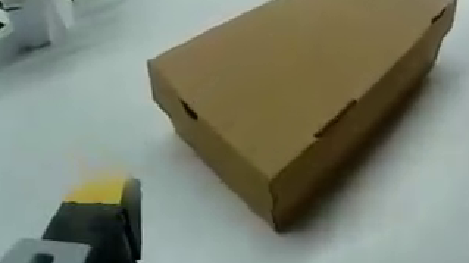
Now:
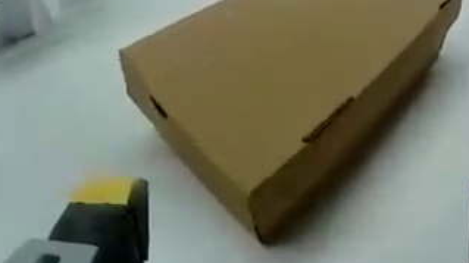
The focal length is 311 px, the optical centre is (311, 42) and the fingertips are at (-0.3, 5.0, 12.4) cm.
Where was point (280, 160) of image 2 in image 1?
[294, 153]
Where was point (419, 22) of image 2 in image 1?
[413, 35]
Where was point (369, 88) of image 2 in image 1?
[369, 93]
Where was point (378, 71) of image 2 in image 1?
[377, 78]
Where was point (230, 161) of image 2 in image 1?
[254, 153]
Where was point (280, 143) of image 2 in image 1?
[295, 137]
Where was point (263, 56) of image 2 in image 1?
[278, 66]
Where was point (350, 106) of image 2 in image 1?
[353, 108]
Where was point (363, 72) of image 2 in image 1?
[364, 79]
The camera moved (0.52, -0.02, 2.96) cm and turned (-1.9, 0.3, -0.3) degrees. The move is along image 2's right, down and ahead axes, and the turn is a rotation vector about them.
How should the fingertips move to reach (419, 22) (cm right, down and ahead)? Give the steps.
Same point in image 1: (413, 35)
Lens distortion: small
Corrected for the turn = (413, 35) rotated by (1.9, -0.3, 0.3) degrees = (411, 25)
Disparity in x = 411 - 419 = -8 px, too small to triangulate
Depth ≈ 24.1 cm
Right of the camera ≈ 8.8 cm
Down from the camera ≈ -1.6 cm
From the fingertips = (right, down, depth) - fingertips = (8.8, -1.6, 24.1) - (-0.3, 5.0, 12.4) = (9.1, -6.6, 11.7) cm
Between the fingers? no
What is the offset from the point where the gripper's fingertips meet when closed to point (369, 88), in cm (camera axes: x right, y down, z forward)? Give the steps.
Same point in image 1: (369, 93)
Lens distortion: small
Corrected for the turn = (369, 93) rotated by (1.9, -0.3, 0.3) degrees = (367, 83)
Disparity in y = 83 - 88 = -5 px, too small to triangulate
Depth ≈ 18.9 cm
Right of the camera = (x - centre x) * depth / focal length = (369 - 311) * 18.9 / 311 = 3.5 cm
Down from the camera = (y - centre y) * depth / focal length = (88 - 42) * 18.9 / 311 = 2.8 cm
From the fingertips = (right, down, depth) - fingertips = (3.5, 2.8, 18.9) - (-0.3, 5.0, 12.4) = (3.8, -2.2, 6.5) cm
Between the fingers? no
